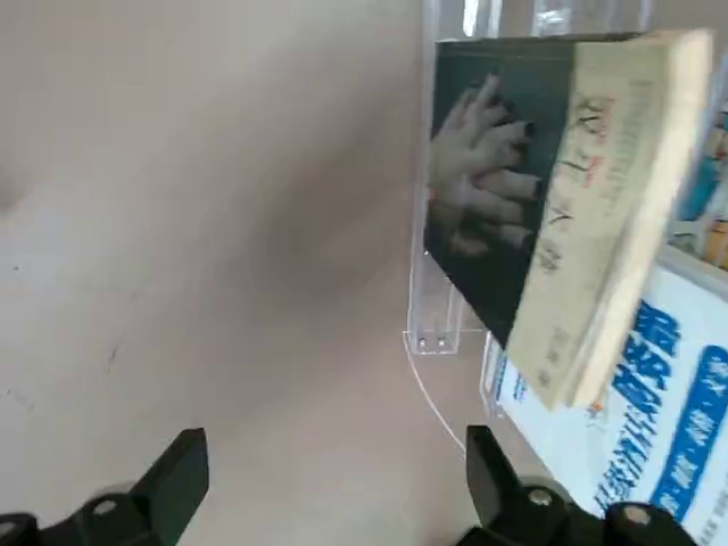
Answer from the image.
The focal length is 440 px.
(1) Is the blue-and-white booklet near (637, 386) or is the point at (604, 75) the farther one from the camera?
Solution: The blue-and-white booklet near (637, 386) is deeper.
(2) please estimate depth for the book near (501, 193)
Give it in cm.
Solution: The depth is 25.6 cm.
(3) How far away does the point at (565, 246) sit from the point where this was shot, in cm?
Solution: It's 20.3 cm away.
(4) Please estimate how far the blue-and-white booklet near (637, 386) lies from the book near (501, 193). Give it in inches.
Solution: About 4.8 in.
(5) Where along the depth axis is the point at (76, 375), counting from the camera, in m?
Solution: Estimated at 0.449 m.
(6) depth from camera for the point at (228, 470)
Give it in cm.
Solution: 52.4 cm or so.
